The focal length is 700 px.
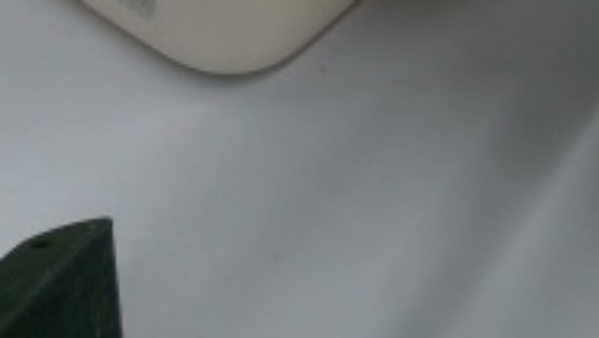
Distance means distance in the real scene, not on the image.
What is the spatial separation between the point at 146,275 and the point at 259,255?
0.03 meters

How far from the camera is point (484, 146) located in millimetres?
232

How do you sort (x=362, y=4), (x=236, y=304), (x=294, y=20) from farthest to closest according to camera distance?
(x=362, y=4)
(x=294, y=20)
(x=236, y=304)

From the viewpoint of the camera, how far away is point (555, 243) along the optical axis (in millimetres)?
215

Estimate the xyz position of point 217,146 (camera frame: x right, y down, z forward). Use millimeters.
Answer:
(-25, -7, 223)

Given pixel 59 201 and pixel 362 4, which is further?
pixel 362 4

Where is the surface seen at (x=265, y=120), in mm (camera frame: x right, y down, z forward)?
(-11, -15, 230)

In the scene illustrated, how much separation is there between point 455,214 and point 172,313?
0.299 ft

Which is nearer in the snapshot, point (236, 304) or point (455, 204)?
point (236, 304)

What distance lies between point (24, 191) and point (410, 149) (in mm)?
119

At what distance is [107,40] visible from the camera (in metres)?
0.24

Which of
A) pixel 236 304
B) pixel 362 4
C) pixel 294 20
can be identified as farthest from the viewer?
pixel 362 4

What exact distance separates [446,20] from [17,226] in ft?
0.54

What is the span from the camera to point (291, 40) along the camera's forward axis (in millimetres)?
227

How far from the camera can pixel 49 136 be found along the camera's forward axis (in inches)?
8.65

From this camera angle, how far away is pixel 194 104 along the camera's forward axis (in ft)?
0.76

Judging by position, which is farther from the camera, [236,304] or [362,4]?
[362,4]

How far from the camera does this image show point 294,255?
205mm

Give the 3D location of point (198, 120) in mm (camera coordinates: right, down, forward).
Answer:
(-32, -15, 228)

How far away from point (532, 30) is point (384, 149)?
0.275ft

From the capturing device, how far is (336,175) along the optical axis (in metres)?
0.22

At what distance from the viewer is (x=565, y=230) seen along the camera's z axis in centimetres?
21.8

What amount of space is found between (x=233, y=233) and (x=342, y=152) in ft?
0.15
